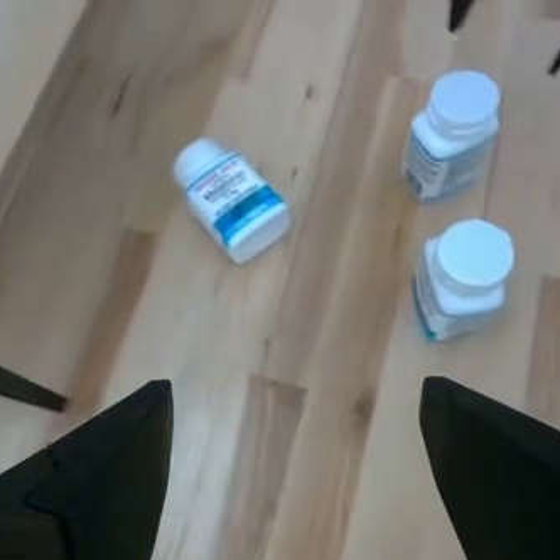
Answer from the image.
As the wrist camera sees it, which direction, left or right, takes the gripper away from contact with the white cap @ (474, 250)?
A. right B. left
B
Were the photo reflected across its horizontal midline, where would the white cap @ (474, 250) end up, right or left?
A. right B. left
A
